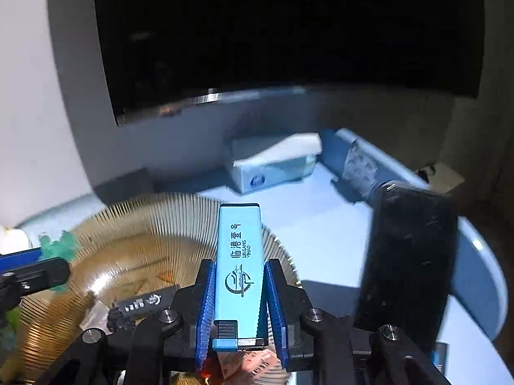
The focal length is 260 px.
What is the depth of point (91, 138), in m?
0.339
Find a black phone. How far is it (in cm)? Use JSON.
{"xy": [411, 249], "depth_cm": 14.4}
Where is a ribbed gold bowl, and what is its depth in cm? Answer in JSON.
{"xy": [146, 243], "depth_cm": 29.7}
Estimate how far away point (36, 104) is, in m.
0.268
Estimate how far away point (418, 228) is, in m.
0.145
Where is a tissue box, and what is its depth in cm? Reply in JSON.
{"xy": [258, 163], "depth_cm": 37.6}
